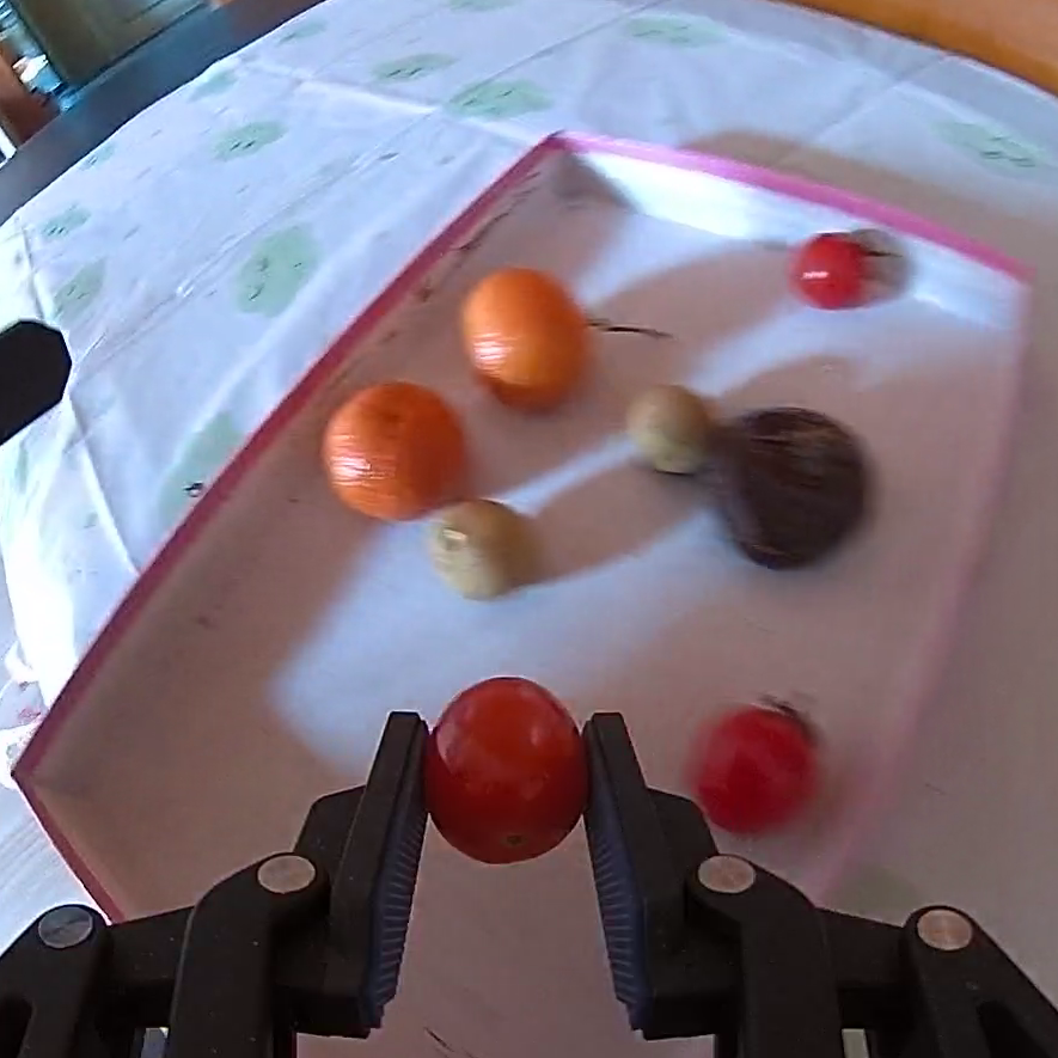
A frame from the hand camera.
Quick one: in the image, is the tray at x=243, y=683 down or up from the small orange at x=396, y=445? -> down
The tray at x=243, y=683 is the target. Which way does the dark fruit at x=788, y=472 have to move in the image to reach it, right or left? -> left
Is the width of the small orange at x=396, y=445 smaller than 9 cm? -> Yes.
